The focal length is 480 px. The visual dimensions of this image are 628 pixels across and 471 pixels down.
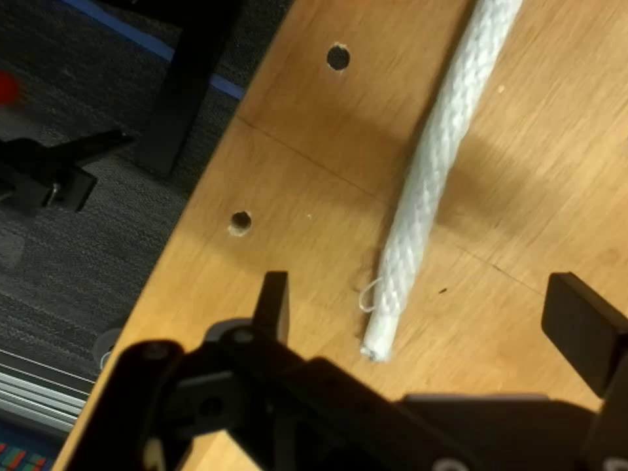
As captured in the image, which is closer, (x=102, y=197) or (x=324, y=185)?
(x=324, y=185)

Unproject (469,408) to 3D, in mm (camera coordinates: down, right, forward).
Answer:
(34, 30, 92)

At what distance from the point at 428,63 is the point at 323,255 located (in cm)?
9.3

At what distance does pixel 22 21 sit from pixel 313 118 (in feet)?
2.95

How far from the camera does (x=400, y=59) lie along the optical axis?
0.19 meters

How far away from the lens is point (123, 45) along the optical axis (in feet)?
2.88

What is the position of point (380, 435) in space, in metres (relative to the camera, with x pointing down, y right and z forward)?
(0.031, 0.010, 0.075)

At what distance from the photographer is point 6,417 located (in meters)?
1.08

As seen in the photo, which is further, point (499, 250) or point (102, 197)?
point (102, 197)

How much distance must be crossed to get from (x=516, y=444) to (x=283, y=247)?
0.15 metres

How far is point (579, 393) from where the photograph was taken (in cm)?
24.3

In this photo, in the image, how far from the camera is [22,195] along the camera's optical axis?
228 millimetres

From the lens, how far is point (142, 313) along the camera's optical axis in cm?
23.2

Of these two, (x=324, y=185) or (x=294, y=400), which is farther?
(x=324, y=185)

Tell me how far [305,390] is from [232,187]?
0.14 metres

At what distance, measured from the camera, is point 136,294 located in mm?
1069

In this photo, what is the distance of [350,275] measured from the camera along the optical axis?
224 millimetres

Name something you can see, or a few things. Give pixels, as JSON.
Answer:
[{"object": "rope", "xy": [432, 170]}]
